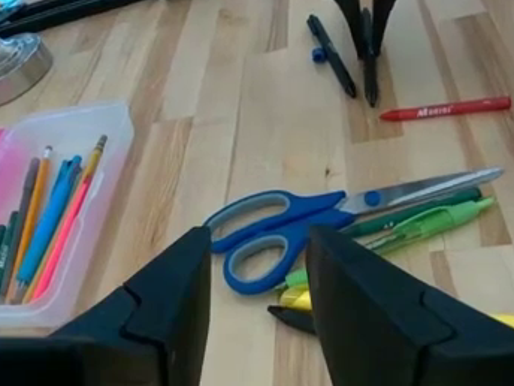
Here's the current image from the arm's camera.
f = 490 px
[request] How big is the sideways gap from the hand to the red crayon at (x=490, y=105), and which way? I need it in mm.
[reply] right by 181 millimetres
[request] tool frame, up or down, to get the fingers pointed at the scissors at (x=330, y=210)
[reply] down
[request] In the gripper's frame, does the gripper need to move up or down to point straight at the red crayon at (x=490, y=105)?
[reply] down
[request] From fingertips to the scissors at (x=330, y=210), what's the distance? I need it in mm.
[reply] ~218 millimetres
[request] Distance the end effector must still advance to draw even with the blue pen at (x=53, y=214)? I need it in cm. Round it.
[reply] ~26 centimetres
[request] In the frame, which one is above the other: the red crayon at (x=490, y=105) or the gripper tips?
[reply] the red crayon at (x=490, y=105)
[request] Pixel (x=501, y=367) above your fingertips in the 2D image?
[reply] no
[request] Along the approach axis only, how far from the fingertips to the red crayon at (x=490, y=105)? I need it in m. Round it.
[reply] ~0.24 metres
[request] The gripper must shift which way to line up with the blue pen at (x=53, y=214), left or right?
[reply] left
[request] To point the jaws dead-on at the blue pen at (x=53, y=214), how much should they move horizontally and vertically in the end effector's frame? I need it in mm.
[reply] left by 147 millimetres, down by 120 millimetres
